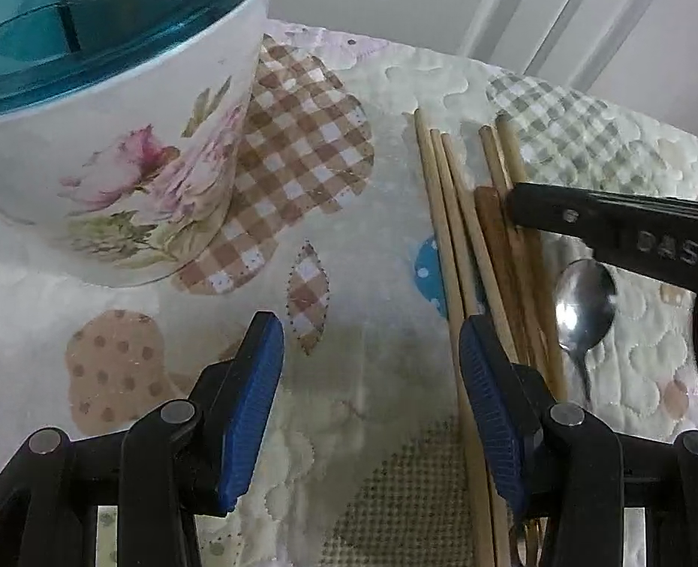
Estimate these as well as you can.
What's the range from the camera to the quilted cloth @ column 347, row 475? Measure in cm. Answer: 15.5cm.
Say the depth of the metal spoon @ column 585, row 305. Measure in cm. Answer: 17.5cm.
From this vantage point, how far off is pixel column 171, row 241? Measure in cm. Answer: 14.3cm.
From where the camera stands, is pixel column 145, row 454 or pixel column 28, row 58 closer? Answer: Pixel column 145, row 454.
